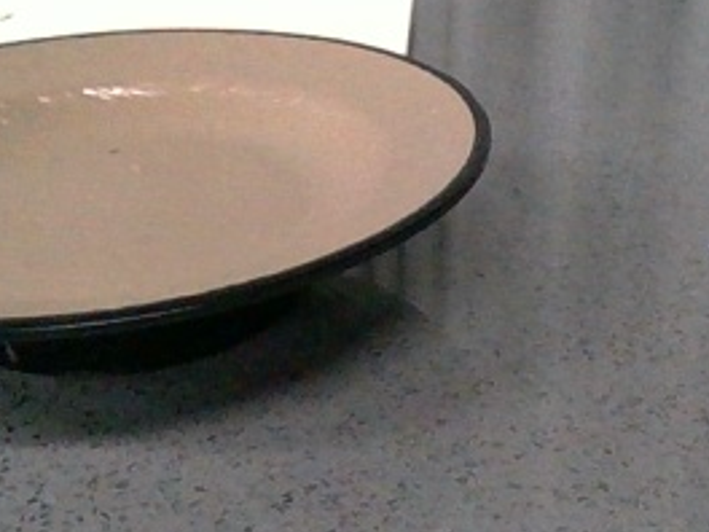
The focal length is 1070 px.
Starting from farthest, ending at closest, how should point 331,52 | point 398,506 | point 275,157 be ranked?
point 331,52 > point 275,157 > point 398,506

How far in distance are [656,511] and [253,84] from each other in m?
0.228

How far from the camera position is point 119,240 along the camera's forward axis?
32.8cm

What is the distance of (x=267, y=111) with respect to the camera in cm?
38.7

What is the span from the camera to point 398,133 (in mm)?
343

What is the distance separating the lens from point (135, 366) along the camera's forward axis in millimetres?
299

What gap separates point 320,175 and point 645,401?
13.3 centimetres

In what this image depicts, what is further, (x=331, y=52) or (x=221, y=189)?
(x=331, y=52)

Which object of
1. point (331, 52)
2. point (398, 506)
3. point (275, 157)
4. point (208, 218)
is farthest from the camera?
point (331, 52)

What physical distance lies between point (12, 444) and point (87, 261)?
6.7 centimetres

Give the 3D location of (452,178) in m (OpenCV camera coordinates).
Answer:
(0.027, -0.023, 0.290)

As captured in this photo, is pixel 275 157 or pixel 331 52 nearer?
pixel 275 157

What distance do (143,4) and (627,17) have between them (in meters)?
0.287

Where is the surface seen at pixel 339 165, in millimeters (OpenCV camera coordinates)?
(-4, -32, 351)

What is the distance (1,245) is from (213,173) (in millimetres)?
71

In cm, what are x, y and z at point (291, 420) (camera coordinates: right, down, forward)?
(-1.6, 4.0, 27.3)

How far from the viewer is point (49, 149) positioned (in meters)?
0.381

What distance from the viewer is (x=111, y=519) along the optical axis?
241 mm

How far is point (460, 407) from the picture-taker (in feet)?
0.903

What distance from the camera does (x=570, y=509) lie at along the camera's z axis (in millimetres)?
236

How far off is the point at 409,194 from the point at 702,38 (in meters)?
0.370

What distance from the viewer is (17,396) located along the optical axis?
0.943ft

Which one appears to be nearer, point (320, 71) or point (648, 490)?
point (648, 490)
